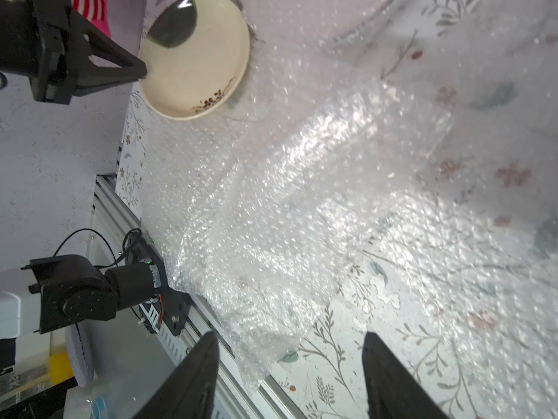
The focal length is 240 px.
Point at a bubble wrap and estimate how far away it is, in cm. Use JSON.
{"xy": [270, 181], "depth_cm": 27.0}
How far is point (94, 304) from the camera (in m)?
0.314
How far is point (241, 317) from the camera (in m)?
0.302
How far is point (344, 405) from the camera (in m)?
0.230
